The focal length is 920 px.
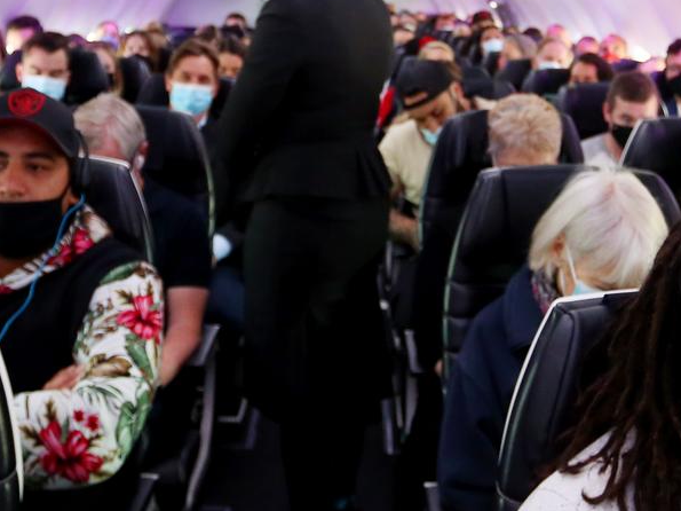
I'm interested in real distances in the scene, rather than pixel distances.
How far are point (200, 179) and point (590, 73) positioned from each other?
463 centimetres

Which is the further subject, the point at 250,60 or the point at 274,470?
the point at 274,470

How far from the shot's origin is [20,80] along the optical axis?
6238 mm

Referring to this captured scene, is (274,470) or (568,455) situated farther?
(274,470)

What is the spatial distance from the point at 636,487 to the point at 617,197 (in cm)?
105

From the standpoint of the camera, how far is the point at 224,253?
4206 mm

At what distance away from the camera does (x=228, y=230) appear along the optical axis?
442 cm

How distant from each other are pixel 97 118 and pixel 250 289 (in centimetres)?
89

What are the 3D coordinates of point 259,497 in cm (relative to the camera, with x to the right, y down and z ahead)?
(-36, 107, 407)

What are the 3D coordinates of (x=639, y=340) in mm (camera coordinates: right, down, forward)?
(479, 137, 1525)

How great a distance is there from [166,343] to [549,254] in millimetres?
1317

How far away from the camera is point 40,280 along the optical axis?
2278mm

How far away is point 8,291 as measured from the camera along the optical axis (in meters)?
2.26

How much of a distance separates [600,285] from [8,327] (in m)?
1.44

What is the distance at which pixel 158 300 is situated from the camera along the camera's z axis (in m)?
2.33

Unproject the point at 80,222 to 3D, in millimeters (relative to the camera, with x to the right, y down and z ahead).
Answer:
(-676, -85, 2346)

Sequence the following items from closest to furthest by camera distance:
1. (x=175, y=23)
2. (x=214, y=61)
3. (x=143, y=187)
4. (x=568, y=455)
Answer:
(x=568, y=455), (x=143, y=187), (x=214, y=61), (x=175, y=23)

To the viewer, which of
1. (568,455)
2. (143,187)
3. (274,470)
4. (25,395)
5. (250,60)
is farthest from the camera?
(274,470)

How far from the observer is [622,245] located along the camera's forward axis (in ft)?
7.28

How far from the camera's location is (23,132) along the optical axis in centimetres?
231

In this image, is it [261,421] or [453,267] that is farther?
[261,421]

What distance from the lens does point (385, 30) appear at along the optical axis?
307 cm

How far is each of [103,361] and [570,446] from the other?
1.10 metres
